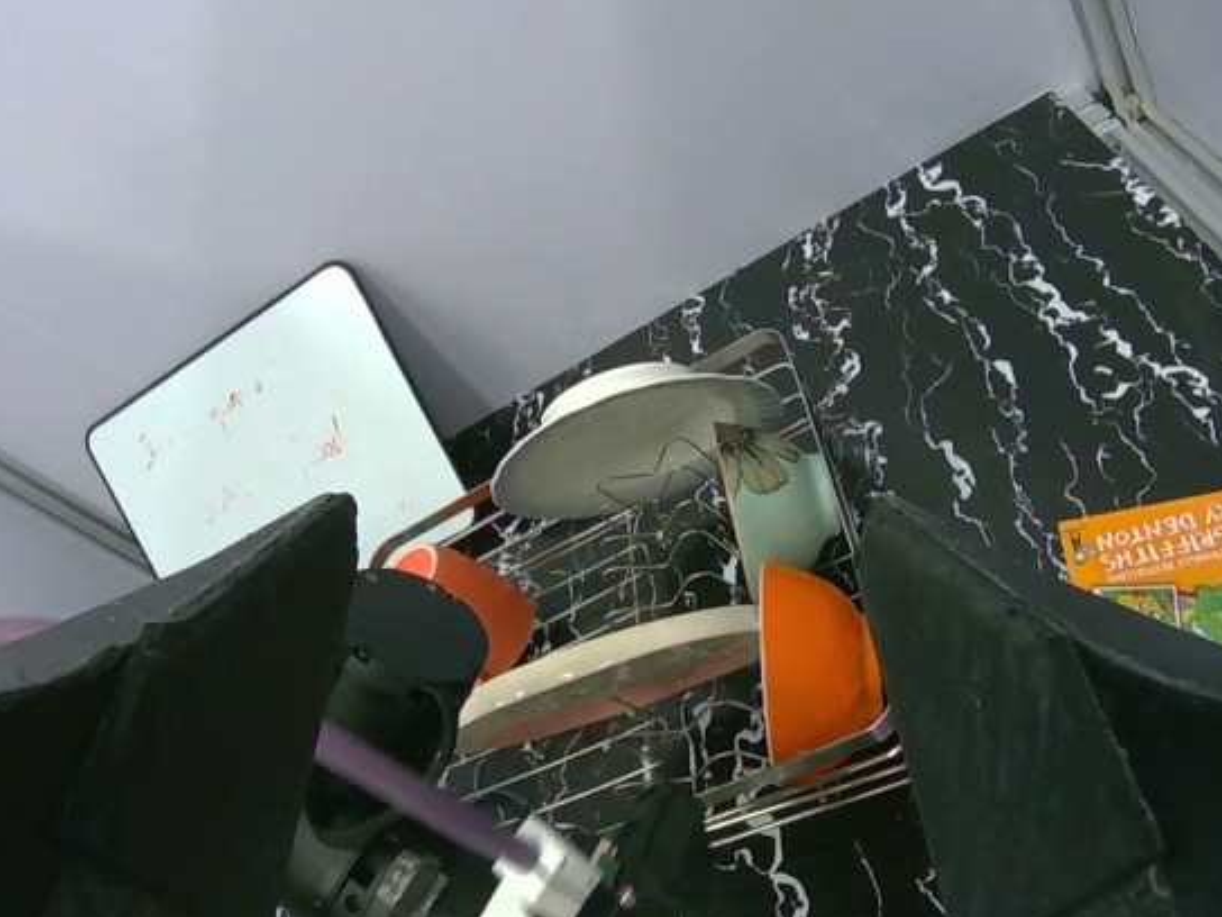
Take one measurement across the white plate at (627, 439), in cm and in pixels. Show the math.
Actual size ≈ 19.1 cm
Opposite edges: (497, 472), (777, 397)
Size in the image = √((777 − 497)² + (472 − 397)²) = 290 px
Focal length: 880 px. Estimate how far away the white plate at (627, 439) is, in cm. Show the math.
Distance = focal length × actual size / size in the image = 880 × 19.1 / 290 = 58.0 cm
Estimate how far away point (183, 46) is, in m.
0.718
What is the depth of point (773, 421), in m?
0.598
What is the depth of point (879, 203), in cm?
82.0
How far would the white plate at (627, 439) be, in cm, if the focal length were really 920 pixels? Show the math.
Distance = focal length × actual size / size in the image = 920 × 19.1 / 290 = 60.6 cm
